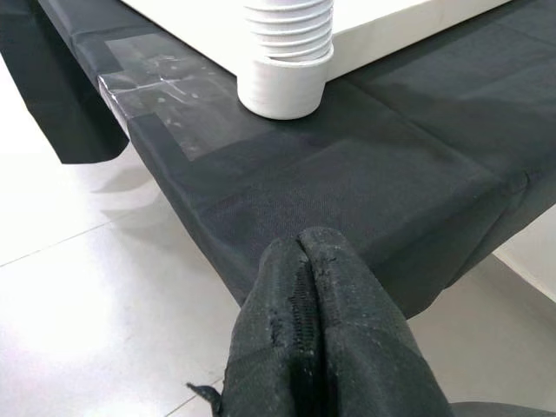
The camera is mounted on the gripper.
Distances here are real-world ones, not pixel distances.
Prompt: How far do you reckon the spot at (x=318, y=319) is from the spot at (x=88, y=335)?
Response: 102.4 centimetres

Prompt: How much distance separates the camera from the spot at (x=539, y=157)?
Response: 23.8 centimetres

Prompt: Judging by depth only, is the spot at (x=245, y=70) nearer to the viewer than the spot at (x=88, y=335)? Reply YES or NO.
Response: YES

Prompt: What distance separates the spot at (x=270, y=172) from the camera?
Response: 22.3 centimetres

Prompt: Please tell me the depth of the spot at (x=218, y=182) as seen from the camera.
Response: 22.0 centimetres

Prompt: Find the depth of the spot at (x=403, y=185).
Response: 21.5 centimetres

Prompt: I'm checking: the spot at (x=318, y=319) further than 20 centimetres from the camera? Reply YES or NO.
Response: NO

